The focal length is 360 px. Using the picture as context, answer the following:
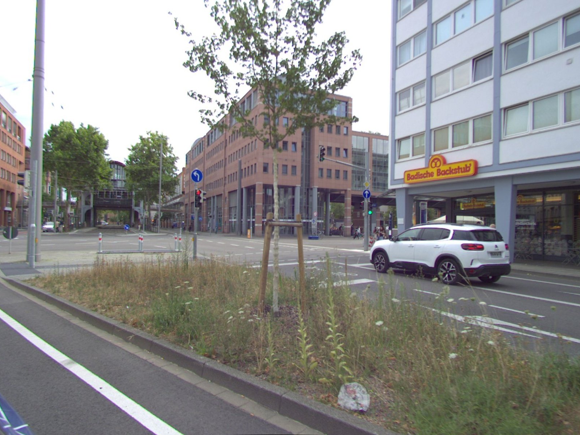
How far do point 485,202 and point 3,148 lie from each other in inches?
3104

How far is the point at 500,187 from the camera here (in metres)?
16.5

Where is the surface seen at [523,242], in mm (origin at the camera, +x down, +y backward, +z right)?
(593, -9080, 5711)

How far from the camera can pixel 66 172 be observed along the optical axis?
55724mm

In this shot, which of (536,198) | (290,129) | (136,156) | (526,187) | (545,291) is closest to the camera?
(290,129)

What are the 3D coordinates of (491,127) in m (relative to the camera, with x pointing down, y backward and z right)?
(-3.99, -16.78, 9.13)

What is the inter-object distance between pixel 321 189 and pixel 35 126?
139 ft

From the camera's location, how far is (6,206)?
225ft

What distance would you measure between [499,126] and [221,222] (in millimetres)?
52772

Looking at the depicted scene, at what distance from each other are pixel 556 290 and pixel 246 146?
151 ft

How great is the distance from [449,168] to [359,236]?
28809mm

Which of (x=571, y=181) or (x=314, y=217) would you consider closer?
(x=571, y=181)

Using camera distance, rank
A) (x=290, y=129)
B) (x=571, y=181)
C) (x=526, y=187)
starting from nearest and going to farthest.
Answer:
(x=290, y=129) < (x=571, y=181) < (x=526, y=187)

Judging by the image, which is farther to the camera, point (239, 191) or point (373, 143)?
point (373, 143)

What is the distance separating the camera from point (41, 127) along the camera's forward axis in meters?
14.3

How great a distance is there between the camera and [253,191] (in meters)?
55.9

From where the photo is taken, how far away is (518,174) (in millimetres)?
15841

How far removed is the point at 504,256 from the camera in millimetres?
8865

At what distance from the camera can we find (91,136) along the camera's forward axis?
51.5 metres

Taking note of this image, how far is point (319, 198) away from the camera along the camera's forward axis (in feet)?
176

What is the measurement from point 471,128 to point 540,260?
10.0 m

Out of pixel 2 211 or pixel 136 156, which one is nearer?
pixel 136 156

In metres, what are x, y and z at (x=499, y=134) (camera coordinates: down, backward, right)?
(-3.55, -16.17, 9.18)
